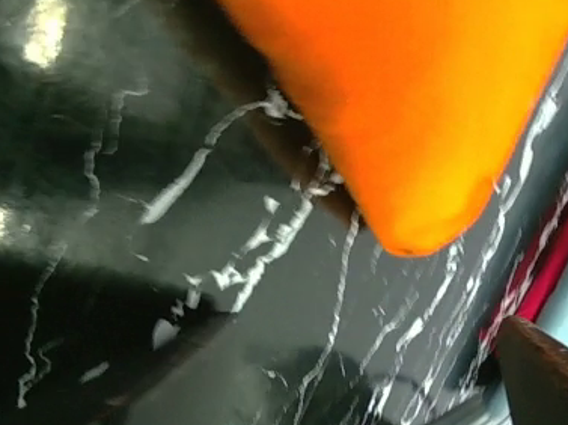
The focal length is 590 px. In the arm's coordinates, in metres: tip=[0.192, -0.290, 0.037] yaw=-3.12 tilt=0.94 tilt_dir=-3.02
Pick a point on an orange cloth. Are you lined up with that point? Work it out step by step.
Orange cloth: at (412, 17)
Where the gripper would land if it went straight down: (274, 281)
Error right in the image ≈ 0.015 m
Error up in the image ≈ 0.076 m
Image right, in the arm's axes = (cos(yaw), sin(yaw)) = (cos(-3.12), sin(-3.12)) = (-1.000, -0.022)
Image up, in the arm's axes = (-sin(yaw), cos(yaw)) = (0.022, -1.000)
Move = error right × image right + error up × image up = 0.015 × (-1.000, -0.022) + 0.076 × (0.022, -1.000) = (-0.013, -0.076) m
Goal = tip + move = (0.192, -0.290) + (-0.013, -0.076) = (0.179, -0.366) m
Length of the move = √((-0.013)² + (-0.076)²) = 0.077 m
Lined up (within 0.02 m)? 0.077 ≥ 0.02, so no
